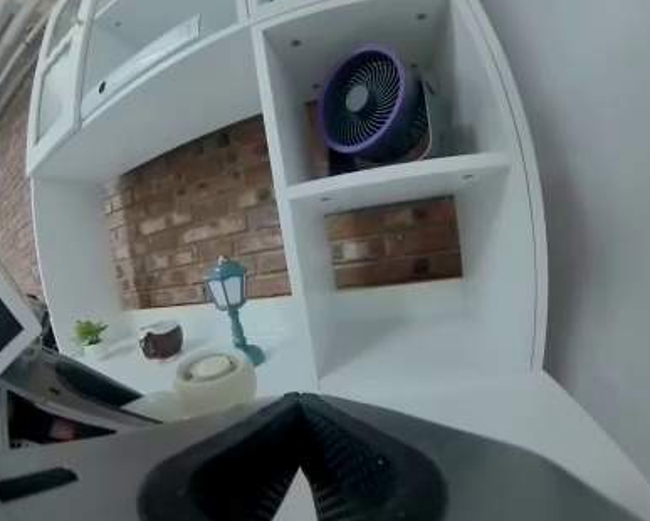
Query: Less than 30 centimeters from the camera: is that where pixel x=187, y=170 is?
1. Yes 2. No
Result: 2
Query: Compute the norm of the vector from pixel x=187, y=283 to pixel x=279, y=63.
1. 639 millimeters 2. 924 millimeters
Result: 1
